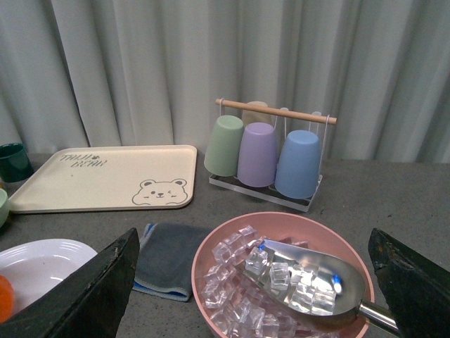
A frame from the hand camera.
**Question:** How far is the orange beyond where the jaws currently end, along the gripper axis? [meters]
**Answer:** The axial distance from the jaws to the orange is 0.163m.

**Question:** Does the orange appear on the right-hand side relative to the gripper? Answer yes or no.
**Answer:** No.

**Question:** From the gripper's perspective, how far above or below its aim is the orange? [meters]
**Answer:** In the end effector's frame, the orange's up/down displacement from the approach line is 0.243m down.

